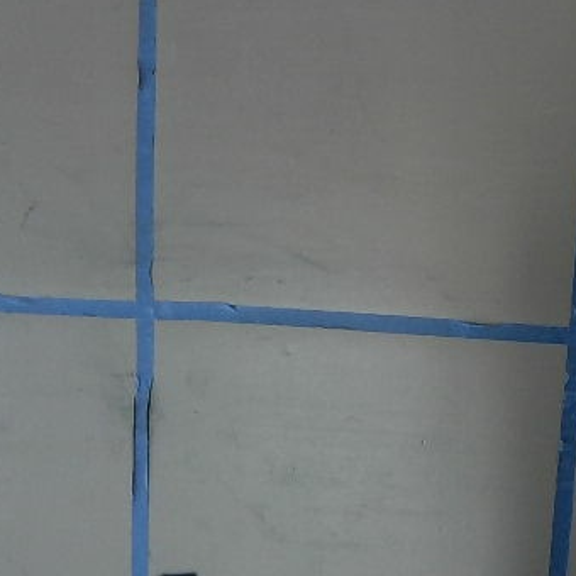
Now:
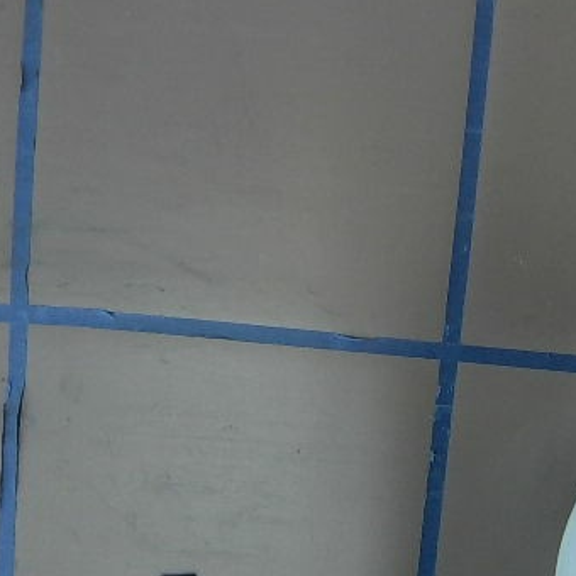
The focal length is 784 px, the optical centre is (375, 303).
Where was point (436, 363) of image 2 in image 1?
[563, 348]
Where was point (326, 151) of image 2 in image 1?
[442, 133]
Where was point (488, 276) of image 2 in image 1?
out of view
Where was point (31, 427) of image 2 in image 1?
[159, 421]
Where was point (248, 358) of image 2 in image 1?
[369, 348]
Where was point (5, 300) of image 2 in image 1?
[132, 297]
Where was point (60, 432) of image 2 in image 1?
[187, 426]
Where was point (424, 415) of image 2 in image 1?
[553, 403]
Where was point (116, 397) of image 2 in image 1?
[239, 390]
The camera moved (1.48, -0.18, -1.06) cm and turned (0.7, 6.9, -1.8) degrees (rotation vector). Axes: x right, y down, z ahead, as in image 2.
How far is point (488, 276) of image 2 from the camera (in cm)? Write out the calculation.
In image 1: out of view, so can't triangulate
Estimated depth ≈ 42.9 cm
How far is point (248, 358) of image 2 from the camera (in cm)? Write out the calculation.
In image 1: (369, 348)
Lens distortion: small
With the camera's turn undone = (369, 348) rotated by (-0.7, -6.9, 1.8) degrees = (272, 356)
Parallax in x = 272 - 248 = 24 px
Pixels from centre = 272 - 375 = -103 px
Depth = (focal length × move right - pixels from centre × move ahead) / parallax = (784 × 1.48 - (-103) × (-1.06)) / 24 = (1160.32 - 109.18) / 24 = 1051.14 / 24 = 43.8 cm
